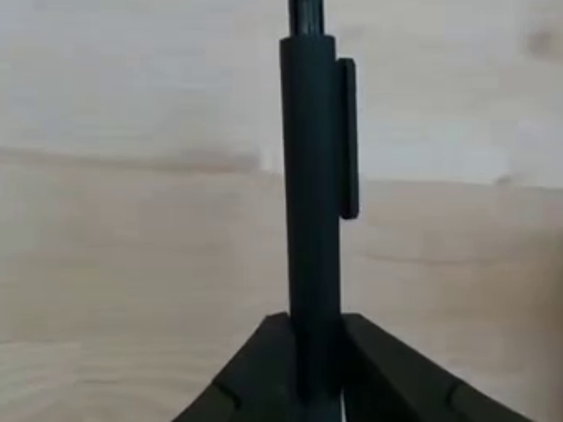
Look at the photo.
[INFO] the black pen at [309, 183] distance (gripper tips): 3.2cm
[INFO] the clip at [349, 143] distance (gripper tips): 3.9cm
